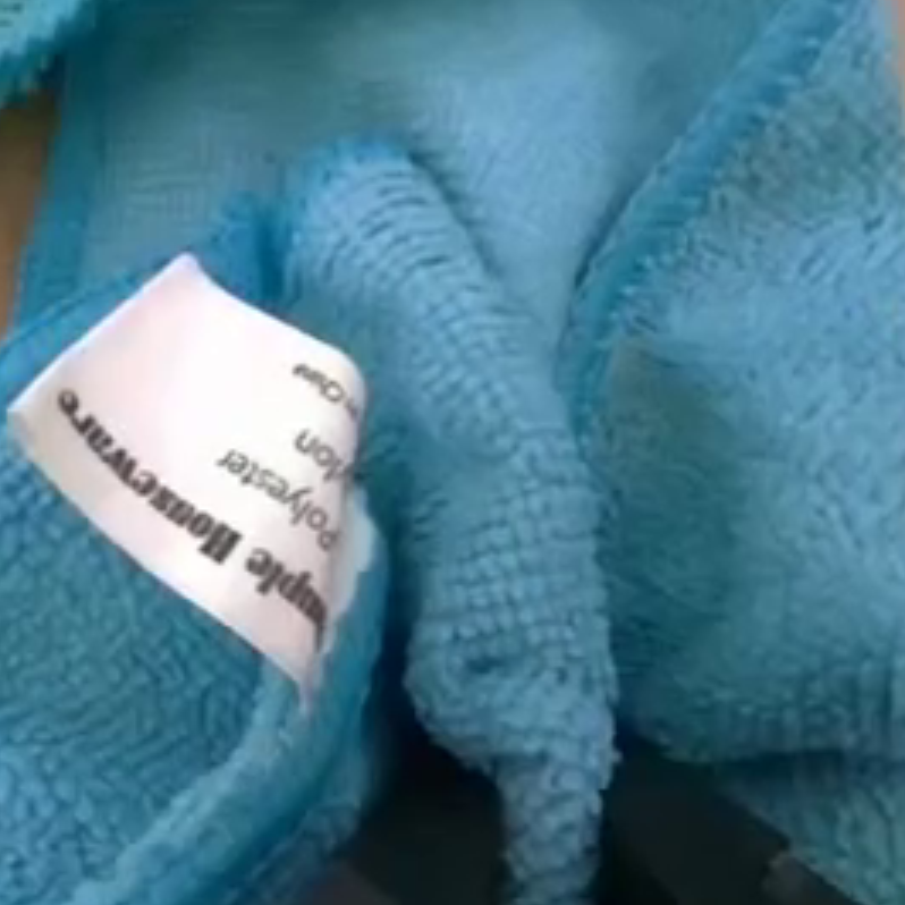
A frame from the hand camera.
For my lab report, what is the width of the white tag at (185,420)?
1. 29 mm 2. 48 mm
1
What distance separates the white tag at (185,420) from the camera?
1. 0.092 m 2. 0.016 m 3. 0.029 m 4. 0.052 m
1
